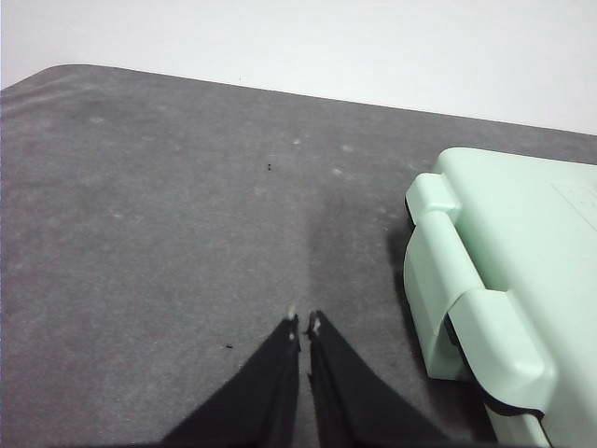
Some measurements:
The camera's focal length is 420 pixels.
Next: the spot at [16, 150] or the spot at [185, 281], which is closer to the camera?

The spot at [185, 281].

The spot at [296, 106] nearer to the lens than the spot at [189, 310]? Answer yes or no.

No.

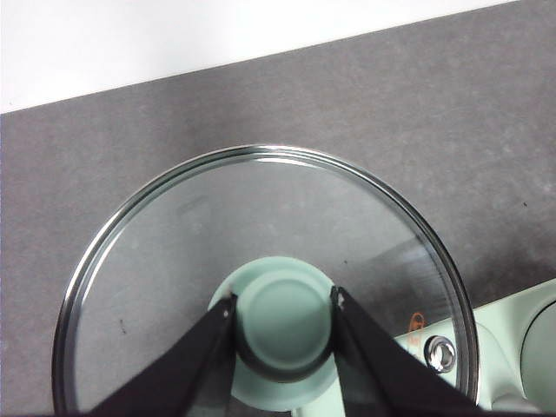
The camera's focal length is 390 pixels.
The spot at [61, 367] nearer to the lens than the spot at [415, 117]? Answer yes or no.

Yes.

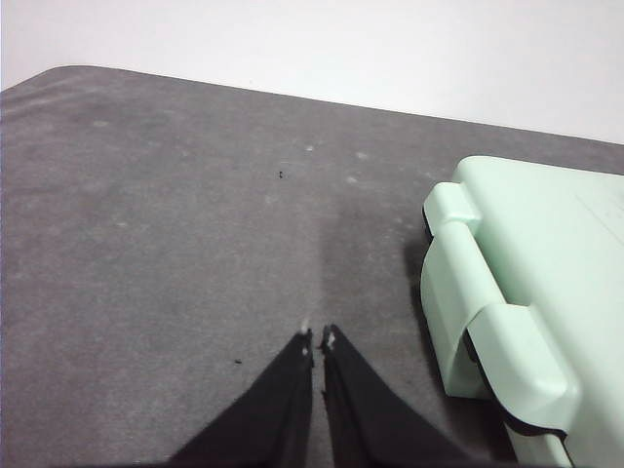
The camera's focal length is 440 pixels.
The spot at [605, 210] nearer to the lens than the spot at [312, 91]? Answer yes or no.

Yes.

